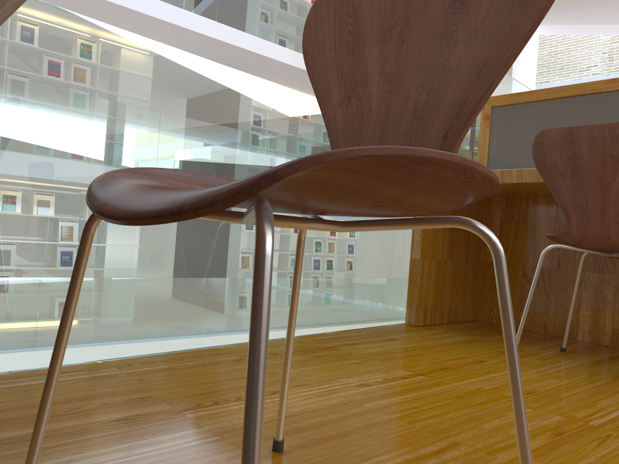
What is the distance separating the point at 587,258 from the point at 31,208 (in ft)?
6.26

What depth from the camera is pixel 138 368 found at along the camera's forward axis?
1210 millimetres

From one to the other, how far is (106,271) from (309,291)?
69cm

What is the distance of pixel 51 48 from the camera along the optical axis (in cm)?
112

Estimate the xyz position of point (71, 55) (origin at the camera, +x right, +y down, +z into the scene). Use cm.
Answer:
(-51, -38, 115)

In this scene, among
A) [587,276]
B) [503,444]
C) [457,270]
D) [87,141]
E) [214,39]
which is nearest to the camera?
[503,444]

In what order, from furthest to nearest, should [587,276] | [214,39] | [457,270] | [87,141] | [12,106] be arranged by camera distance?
[214,39] > [457,270] > [587,276] > [87,141] > [12,106]

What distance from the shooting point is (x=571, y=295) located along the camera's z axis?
2.10 m

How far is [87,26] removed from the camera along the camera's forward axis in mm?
1172

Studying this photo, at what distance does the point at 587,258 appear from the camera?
206cm

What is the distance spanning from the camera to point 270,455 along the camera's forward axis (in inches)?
31.3

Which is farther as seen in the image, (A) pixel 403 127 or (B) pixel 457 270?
(B) pixel 457 270

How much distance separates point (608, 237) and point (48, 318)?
1.40 m

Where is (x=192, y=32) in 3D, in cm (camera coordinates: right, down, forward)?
(-148, -253, 680)

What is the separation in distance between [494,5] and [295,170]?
369mm

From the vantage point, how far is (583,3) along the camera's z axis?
8.11 metres

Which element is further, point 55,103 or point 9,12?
point 55,103

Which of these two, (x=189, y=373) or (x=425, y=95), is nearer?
(x=425, y=95)

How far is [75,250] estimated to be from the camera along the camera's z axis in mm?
1179

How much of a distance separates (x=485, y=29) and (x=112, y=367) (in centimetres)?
103

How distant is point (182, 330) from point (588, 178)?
1.16 m

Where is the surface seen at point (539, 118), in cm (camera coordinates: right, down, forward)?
(98, -48, 228)

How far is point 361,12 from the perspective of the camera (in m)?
0.73
